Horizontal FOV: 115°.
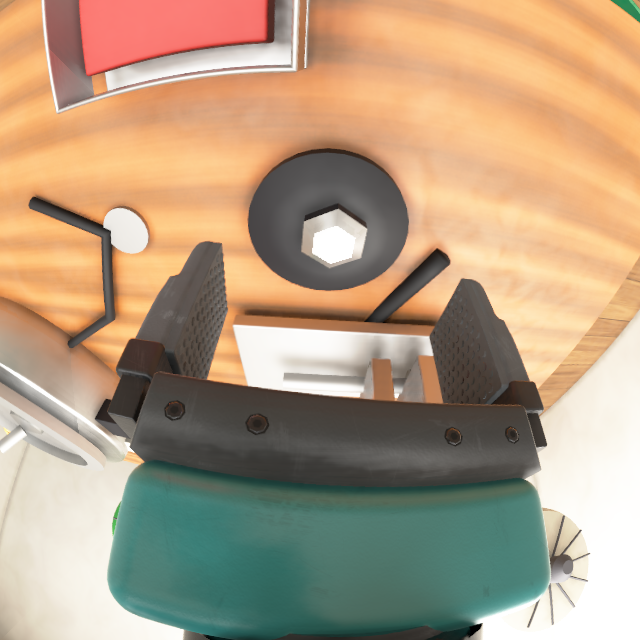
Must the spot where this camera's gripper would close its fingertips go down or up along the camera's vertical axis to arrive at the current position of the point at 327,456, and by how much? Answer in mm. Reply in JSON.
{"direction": "down", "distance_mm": 37}

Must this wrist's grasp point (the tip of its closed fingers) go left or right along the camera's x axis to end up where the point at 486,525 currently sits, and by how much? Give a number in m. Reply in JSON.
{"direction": "right", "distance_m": 0.026}

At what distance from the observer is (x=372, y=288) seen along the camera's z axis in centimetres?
25.9

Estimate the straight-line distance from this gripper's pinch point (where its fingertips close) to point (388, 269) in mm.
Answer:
125

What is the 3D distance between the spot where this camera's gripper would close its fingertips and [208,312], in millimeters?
53

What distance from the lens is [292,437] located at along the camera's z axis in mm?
60

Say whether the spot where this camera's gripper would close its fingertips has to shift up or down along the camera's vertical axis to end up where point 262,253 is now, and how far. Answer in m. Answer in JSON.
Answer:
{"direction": "up", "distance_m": 0.037}

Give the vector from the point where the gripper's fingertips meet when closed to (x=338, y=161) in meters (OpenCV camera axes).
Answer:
(0.003, -0.082, 0.040)

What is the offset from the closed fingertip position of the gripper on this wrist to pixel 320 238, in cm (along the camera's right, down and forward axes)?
(-0.8, -3.8, 5.4)

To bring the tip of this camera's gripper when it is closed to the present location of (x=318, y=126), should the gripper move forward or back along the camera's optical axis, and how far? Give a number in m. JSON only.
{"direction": "forward", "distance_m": 0.035}

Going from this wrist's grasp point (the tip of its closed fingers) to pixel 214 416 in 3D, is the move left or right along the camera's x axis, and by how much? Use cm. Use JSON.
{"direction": "left", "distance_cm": 2.9}

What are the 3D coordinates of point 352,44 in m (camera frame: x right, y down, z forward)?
(0.018, -0.150, 0.127)

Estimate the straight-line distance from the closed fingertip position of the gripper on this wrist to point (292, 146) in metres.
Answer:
0.109

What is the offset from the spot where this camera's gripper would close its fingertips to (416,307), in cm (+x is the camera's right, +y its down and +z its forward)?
(7.7, 0.0, 14.1)

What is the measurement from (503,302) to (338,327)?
0.512ft

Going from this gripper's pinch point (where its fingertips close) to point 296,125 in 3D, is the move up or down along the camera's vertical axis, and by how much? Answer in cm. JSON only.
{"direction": "up", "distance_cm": 10.5}

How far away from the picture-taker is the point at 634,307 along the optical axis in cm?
116.5

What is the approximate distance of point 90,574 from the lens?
129.4 centimetres

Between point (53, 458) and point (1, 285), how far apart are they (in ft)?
8.820

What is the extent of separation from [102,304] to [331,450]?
327mm
